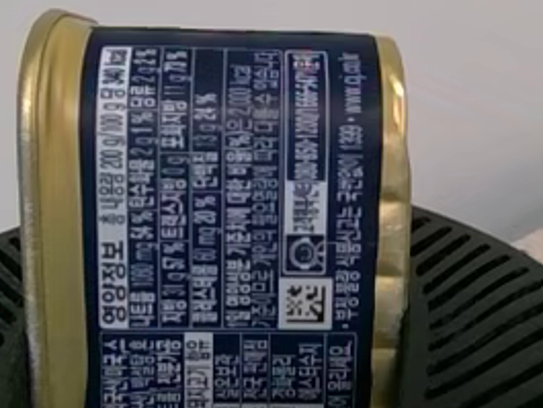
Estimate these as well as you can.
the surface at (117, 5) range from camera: 45 cm
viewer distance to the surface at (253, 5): 49 cm
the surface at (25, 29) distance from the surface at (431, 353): 38 cm
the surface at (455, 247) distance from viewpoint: 12 cm
